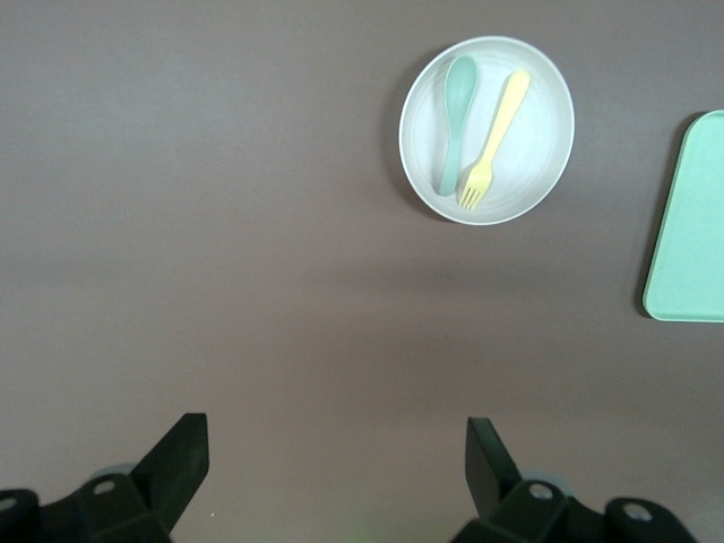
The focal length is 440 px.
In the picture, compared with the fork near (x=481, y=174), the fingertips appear lower.
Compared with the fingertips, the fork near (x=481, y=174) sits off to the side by 0.143 m to the right.
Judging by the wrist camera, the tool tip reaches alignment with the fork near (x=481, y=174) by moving up.
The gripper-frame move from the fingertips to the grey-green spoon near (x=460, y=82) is 0.112 m to the right, 0.244 m up and 0.328 m forward.
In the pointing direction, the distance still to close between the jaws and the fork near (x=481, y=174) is 0.355 m.
